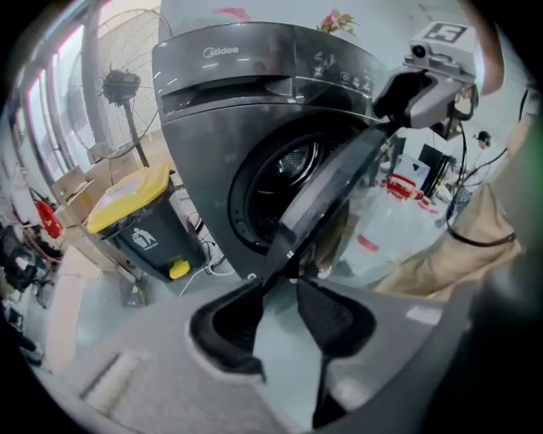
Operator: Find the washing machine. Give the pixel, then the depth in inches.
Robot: 228,111, 5.7 inches
